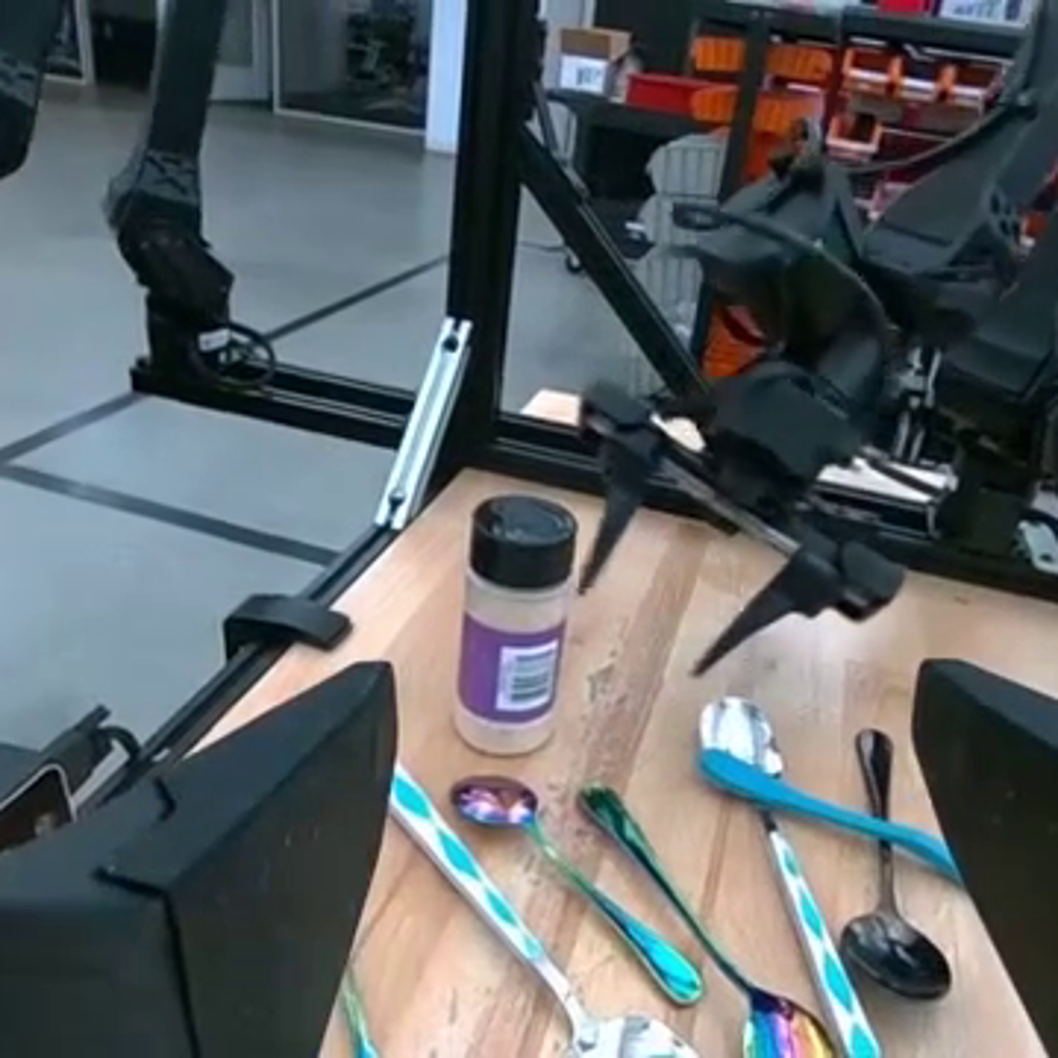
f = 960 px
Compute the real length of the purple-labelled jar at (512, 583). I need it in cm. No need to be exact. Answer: 12 cm
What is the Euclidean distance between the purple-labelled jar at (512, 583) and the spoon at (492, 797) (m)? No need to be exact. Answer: 0.09 m
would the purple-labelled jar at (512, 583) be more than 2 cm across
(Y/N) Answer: Y
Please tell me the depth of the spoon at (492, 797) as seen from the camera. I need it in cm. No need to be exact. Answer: 40 cm
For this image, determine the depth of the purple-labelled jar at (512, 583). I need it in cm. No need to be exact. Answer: 39 cm
